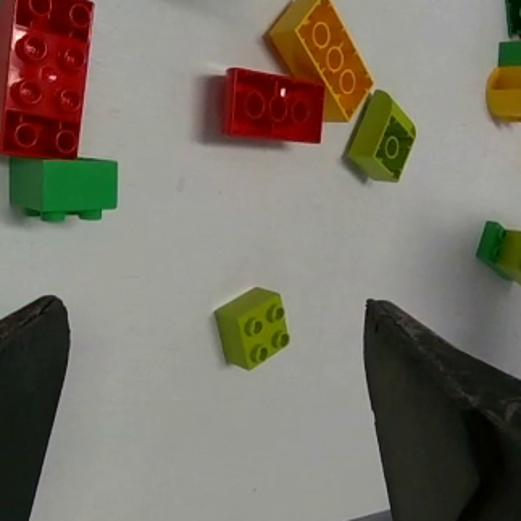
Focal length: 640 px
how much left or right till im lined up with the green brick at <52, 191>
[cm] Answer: Left 6.3 centimetres.
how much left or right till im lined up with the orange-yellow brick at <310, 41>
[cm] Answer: Right 4.2 centimetres.
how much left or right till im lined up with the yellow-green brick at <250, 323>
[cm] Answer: Right 1.2 centimetres.
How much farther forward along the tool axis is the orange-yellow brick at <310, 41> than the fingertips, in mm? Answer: 204 millimetres.
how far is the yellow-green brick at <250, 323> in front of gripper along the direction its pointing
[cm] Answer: 9.2 centimetres.
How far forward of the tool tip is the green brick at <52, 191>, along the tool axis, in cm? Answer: 8.0 centimetres.
